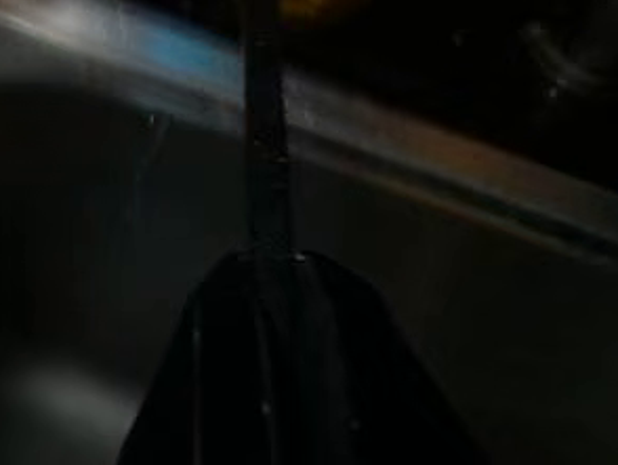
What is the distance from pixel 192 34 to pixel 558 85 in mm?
147

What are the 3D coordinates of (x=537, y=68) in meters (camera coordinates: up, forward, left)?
(0.067, 0.353, -0.092)

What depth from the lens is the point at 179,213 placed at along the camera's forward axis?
1.110 ft

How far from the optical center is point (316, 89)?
1.063 ft

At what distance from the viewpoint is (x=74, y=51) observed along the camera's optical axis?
304 millimetres

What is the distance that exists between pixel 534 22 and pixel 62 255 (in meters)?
0.218

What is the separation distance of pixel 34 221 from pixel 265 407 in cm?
28.0

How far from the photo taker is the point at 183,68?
0.314 m

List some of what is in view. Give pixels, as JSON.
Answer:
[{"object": "thin dark stick", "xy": [255, 83]}]

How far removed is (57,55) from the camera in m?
0.301

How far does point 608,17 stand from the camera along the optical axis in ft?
1.085

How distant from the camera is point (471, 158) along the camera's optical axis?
333 millimetres

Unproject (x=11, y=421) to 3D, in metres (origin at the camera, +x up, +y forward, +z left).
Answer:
(-0.088, 0.392, 0.138)

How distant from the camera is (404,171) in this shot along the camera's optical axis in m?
0.328

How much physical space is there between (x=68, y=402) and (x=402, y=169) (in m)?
0.197
